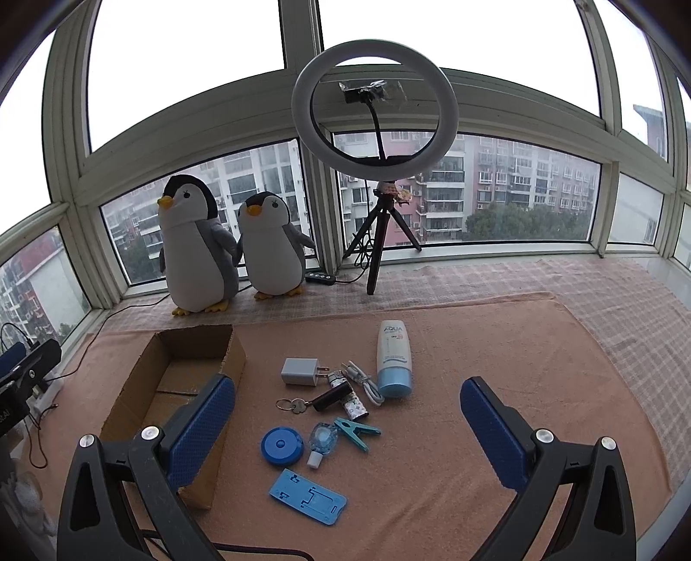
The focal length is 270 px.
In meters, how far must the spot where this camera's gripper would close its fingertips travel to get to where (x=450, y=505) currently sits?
0.210

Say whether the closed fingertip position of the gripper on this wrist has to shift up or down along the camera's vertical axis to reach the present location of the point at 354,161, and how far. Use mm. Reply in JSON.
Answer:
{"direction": "up", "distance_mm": 275}

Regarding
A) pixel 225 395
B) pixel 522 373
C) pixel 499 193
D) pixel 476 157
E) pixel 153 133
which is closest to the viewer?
pixel 225 395

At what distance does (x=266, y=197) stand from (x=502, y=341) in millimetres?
486

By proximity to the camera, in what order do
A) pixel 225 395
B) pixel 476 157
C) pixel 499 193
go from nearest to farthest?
1. pixel 225 395
2. pixel 476 157
3. pixel 499 193

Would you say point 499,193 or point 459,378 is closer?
point 459,378

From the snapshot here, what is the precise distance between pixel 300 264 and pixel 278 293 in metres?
0.075

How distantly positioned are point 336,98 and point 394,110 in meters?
0.110

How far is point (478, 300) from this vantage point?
0.467 m

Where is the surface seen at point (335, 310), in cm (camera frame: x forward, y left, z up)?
(49.3, 2.1, -2.0)

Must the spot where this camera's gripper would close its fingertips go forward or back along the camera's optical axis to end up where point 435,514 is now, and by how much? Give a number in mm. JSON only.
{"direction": "forward", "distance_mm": 60}

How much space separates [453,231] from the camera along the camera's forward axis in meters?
0.629

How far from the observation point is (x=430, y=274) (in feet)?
1.875

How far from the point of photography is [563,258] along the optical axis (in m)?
0.588

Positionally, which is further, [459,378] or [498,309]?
[498,309]

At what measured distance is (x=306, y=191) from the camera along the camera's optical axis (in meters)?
0.541

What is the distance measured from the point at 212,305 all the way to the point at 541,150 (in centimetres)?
91.9

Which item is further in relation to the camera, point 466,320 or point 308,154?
point 308,154

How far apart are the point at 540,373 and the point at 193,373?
0.537 metres

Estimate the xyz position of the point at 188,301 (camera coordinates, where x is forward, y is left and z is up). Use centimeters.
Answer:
(50.9, 34.5, -0.4)

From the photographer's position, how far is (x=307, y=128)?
36.4 cm

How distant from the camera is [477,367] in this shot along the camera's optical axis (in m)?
0.341

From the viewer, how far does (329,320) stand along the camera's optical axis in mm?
467

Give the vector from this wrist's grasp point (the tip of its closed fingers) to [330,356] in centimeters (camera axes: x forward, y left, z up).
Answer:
(26.6, 2.6, -4.9)

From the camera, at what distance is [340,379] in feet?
1.127

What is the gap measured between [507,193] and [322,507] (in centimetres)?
75.0

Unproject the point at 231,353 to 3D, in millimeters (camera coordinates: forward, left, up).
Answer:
(337, 158, -74)
